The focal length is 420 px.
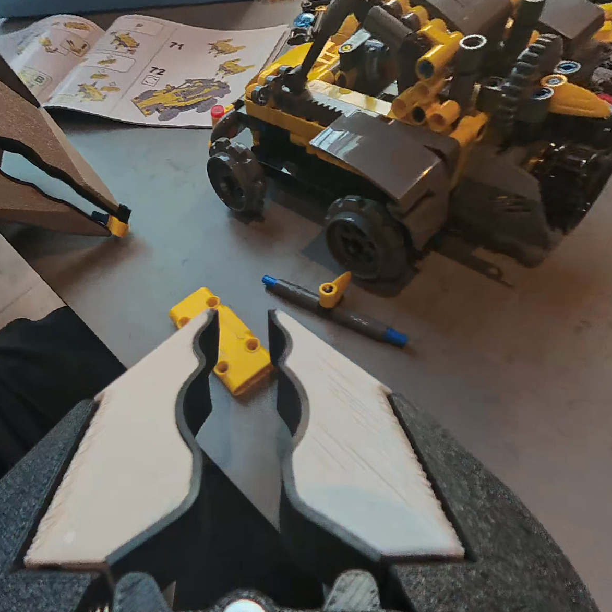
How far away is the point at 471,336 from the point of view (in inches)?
7.11

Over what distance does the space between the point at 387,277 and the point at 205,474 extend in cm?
11.4

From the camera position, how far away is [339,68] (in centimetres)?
20.2

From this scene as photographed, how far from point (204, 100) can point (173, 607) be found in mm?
311

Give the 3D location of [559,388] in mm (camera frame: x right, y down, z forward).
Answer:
(90, 31, 164)

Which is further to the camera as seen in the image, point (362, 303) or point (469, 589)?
point (362, 303)

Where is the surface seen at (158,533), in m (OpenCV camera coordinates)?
(-0.023, 0.036, 0.060)

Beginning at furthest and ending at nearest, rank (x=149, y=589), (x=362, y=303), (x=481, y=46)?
(x=362, y=303)
(x=481, y=46)
(x=149, y=589)

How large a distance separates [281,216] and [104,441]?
178mm

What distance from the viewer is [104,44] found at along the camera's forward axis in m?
0.359

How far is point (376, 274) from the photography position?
18.7 centimetres

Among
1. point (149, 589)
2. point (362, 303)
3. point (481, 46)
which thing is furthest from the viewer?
point (362, 303)

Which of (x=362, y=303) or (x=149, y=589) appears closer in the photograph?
(x=149, y=589)

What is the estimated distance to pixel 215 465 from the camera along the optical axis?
16.0 centimetres

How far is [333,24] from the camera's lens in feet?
0.567

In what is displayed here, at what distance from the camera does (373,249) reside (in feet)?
0.600

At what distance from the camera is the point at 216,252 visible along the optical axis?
0.225 m

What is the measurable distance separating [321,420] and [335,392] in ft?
0.036

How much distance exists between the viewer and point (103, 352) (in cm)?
33.2

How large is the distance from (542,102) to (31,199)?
0.226 metres

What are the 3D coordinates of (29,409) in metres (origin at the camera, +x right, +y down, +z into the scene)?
(-0.211, 0.079, 0.288)

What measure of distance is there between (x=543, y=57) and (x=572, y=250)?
0.263 ft

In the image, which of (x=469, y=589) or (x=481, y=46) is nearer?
(x=469, y=589)
